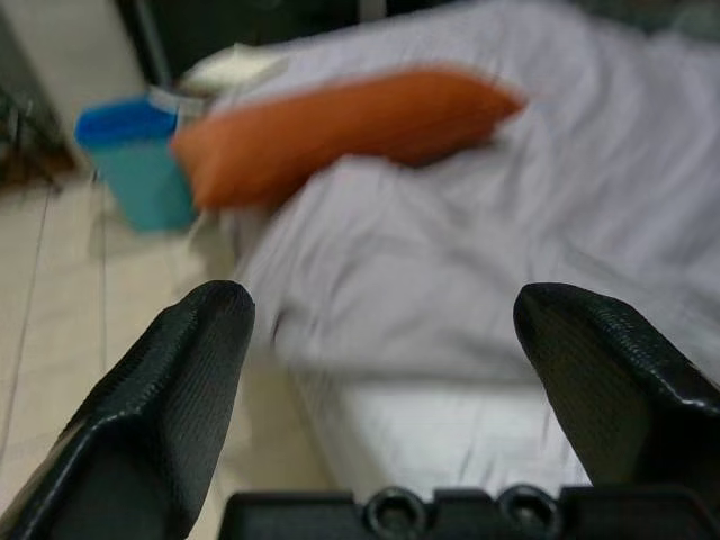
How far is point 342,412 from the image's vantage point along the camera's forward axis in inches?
15.26

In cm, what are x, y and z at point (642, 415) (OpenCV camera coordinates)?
(3.9, 2.1, 6.3)

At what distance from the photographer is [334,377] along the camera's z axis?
394mm

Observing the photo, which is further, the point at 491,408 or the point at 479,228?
the point at 479,228

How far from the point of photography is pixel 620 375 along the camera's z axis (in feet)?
0.221

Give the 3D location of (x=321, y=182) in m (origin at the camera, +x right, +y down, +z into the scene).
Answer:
(-0.046, -0.094, 0.516)

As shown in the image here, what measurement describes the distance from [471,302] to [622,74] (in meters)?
0.671

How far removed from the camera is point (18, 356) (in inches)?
38.10

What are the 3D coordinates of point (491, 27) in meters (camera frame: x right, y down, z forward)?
(0.296, -0.548, 1.039)

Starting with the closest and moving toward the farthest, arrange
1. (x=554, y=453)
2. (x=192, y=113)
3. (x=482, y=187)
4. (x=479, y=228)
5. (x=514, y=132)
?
1. (x=554, y=453)
2. (x=479, y=228)
3. (x=482, y=187)
4. (x=514, y=132)
5. (x=192, y=113)

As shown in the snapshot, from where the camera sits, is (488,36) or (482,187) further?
(488,36)

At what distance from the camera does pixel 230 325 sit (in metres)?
0.088

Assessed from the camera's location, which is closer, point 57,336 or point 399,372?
point 399,372

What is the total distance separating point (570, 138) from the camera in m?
0.662

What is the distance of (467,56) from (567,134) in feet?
1.134

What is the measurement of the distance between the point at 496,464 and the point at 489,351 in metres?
0.082

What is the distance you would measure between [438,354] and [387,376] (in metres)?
0.046

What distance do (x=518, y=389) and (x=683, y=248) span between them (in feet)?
0.831

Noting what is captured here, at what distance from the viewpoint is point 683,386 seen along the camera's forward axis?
61mm

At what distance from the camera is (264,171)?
20.71 inches

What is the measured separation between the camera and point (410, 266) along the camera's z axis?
432 millimetres

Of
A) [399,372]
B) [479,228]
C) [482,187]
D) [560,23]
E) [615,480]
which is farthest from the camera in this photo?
[560,23]

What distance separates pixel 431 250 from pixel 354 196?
0.358 feet
